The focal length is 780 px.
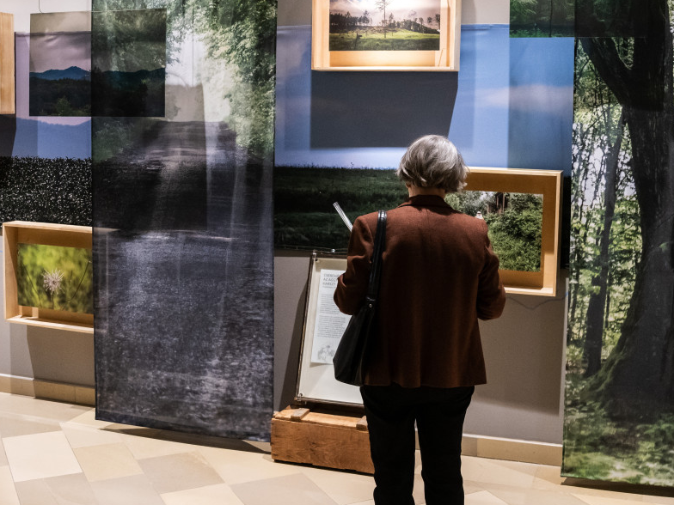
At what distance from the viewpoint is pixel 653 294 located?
3.26 meters

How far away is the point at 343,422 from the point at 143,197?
1528mm

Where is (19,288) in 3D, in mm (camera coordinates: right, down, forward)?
(-1855, 207, 4787)

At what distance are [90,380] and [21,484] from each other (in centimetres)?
118

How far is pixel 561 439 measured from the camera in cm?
368

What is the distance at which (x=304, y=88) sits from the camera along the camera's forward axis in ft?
12.8

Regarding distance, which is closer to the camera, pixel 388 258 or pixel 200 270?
pixel 388 258

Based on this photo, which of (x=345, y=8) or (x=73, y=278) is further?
(x=73, y=278)

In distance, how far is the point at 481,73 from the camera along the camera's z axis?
3.63 meters

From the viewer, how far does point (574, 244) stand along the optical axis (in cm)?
335

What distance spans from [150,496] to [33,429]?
1181 millimetres

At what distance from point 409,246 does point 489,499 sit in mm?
1623

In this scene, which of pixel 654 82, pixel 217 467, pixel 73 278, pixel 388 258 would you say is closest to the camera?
pixel 388 258

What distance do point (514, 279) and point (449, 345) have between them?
1462 millimetres

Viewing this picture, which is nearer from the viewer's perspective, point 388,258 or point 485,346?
point 388,258

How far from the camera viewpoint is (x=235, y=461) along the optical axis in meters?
3.84

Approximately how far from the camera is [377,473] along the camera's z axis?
2384 mm

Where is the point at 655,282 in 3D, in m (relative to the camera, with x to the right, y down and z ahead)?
(1.38, 0.13, 3.25)

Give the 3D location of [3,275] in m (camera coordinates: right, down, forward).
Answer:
(-1.95, 0.13, 4.81)

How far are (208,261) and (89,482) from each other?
44.7 inches

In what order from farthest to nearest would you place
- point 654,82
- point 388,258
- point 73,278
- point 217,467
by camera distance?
point 73,278, point 217,467, point 654,82, point 388,258

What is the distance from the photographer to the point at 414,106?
3.75 meters

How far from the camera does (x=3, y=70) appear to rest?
4647 millimetres
